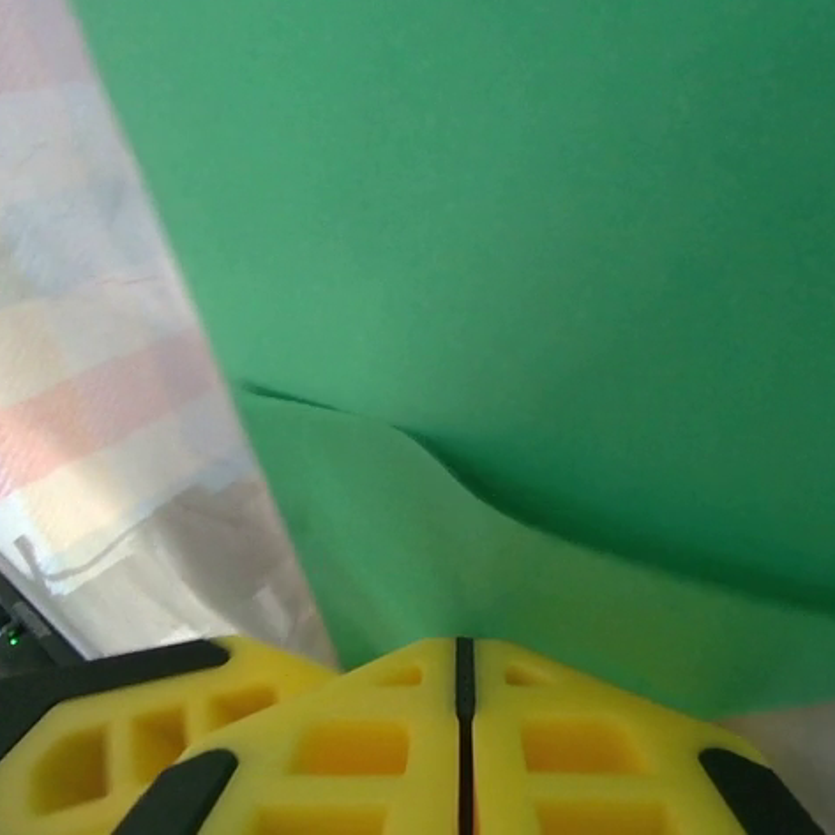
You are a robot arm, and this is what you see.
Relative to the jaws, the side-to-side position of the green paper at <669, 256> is 0.6 inches right.
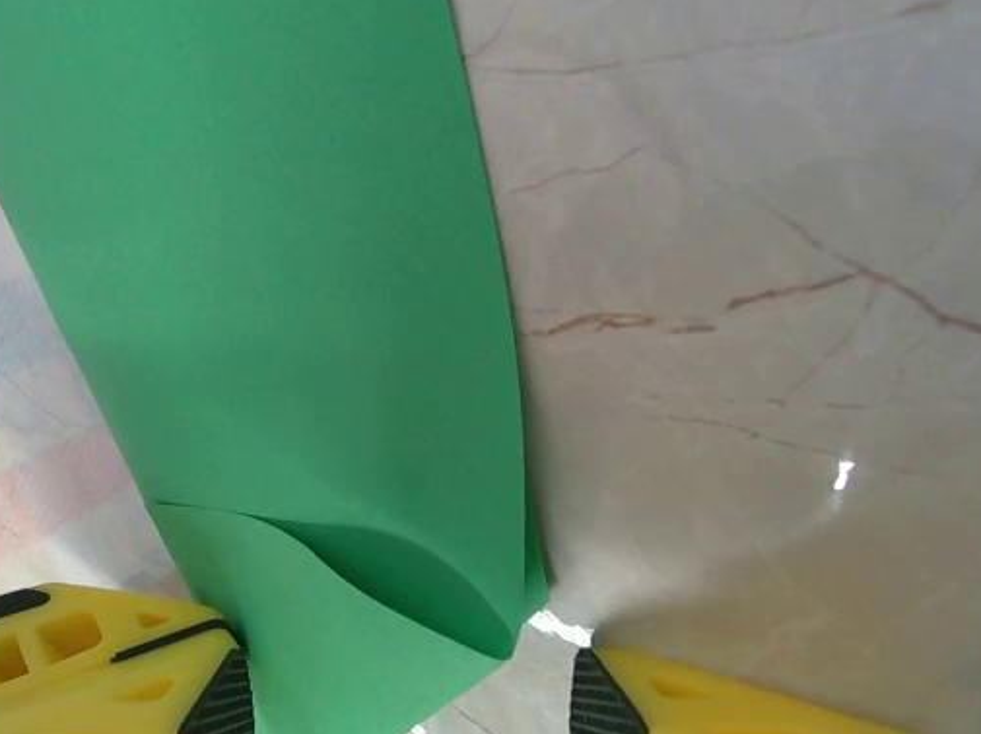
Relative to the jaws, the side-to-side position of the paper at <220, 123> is 0.9 inches left.
